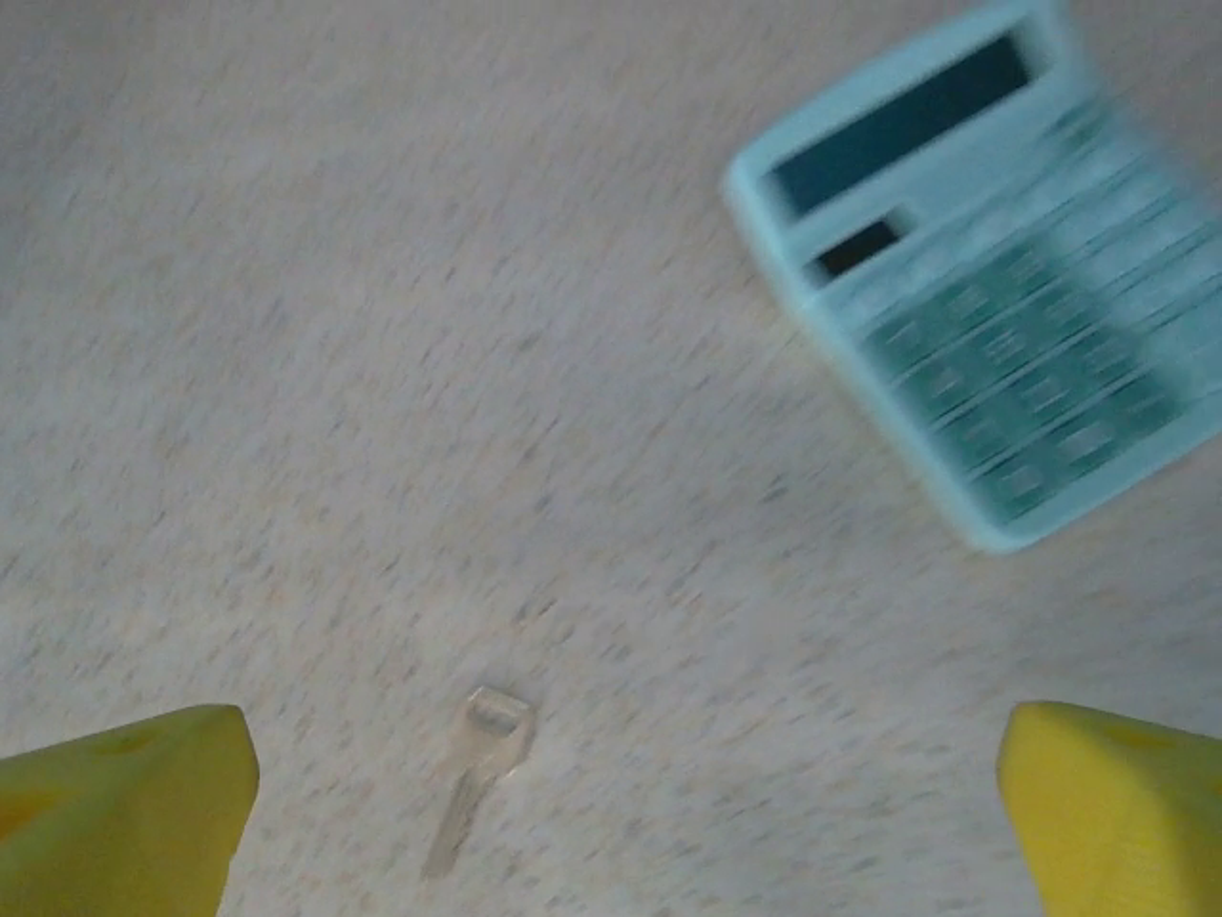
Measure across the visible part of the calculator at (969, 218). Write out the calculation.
True size ≈ 14.5 cm
Edges: (857, 71), (1160, 466)
Size in the image = √((1160 - 857)² + (466 - 71)²) = 498 px
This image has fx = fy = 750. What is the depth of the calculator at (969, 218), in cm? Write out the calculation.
Distance from the camera = focal length · true size / size in the image = 750 · 14.5 / 498 = 21.8 cm
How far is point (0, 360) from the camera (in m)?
0.311
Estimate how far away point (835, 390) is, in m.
0.239
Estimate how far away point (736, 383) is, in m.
0.247
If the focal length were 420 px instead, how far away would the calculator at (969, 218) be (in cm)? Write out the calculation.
Distance from the camera = focal length · true size / size in the image = 420 · 14.5 / 498 = 12.2 cm
